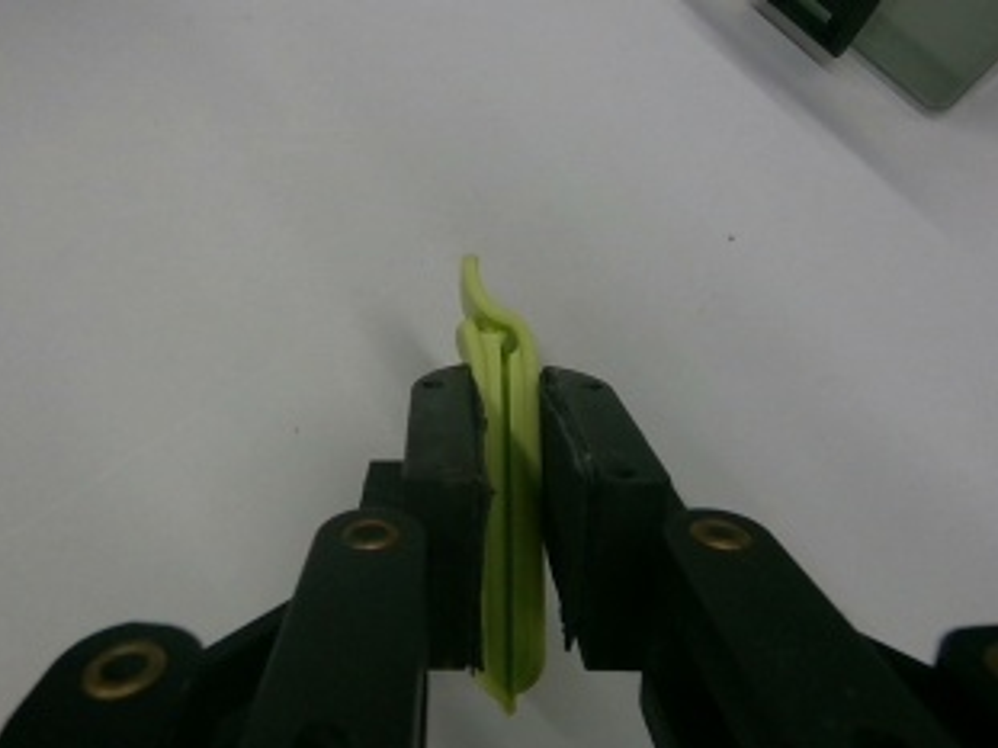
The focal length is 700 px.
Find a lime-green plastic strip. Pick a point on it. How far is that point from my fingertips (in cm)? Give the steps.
Where the fingertips would meet: pixel (503, 425), depth ~ 11.2 cm
Lime-green plastic strip: pixel (499, 354), depth ~ 9.2 cm
Ahead = object depth - fingertip depth = 9.2 - 11.2 = -2.0 cm
Right of the fingertips ~ -0.2 cm
Down from the fingertips ~ -1.0 cm
Total distance = sqrt(ahead**2 + right**2 + down**2) = sqrt((-2.0)**2 + (-0.2)**2 + (-1.0)**2) = 2.2 cm
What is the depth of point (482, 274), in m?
0.141
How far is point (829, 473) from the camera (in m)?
0.128
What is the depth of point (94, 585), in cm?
12.1
